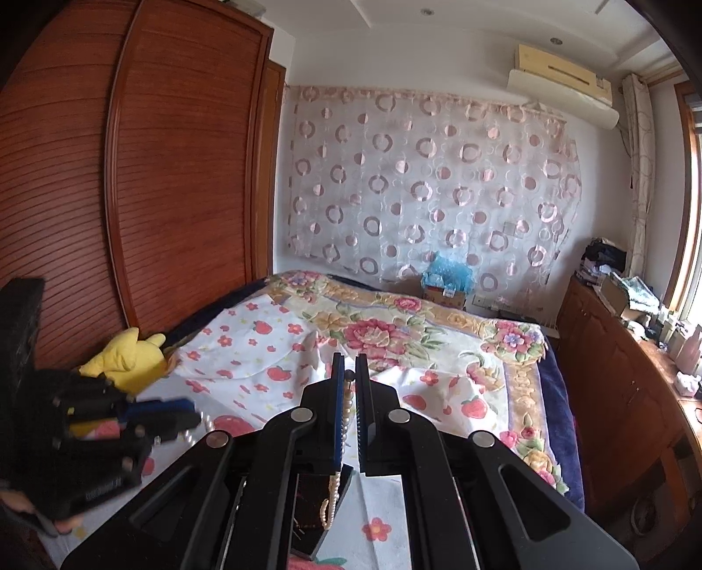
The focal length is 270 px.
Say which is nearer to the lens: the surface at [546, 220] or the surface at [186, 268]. the surface at [186, 268]
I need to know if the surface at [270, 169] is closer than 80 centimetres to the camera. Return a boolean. false
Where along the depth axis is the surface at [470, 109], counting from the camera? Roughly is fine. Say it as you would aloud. one hundred forty centimetres
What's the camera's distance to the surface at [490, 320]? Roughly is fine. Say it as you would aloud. one hundred twenty-one centimetres
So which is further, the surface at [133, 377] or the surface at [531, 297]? the surface at [531, 297]
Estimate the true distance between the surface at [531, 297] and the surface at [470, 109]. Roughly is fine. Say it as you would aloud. one hundred forty-three centimetres
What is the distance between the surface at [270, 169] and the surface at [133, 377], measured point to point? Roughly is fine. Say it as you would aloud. one hundred ninety-four centimetres
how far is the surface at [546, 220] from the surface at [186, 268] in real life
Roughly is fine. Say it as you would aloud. two hundred thirteen centimetres
